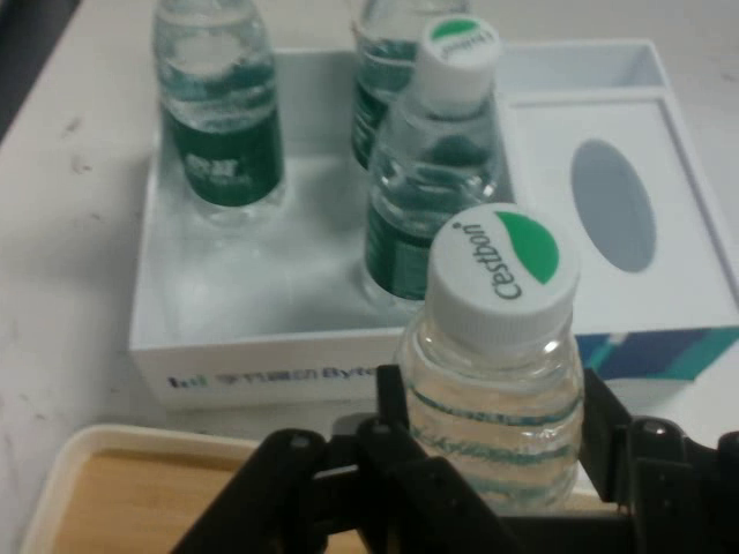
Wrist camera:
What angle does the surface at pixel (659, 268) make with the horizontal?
about 2°

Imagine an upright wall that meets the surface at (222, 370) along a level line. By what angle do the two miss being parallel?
about 1°

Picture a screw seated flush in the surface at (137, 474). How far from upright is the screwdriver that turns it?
about 2°

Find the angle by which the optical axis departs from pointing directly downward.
about 32°

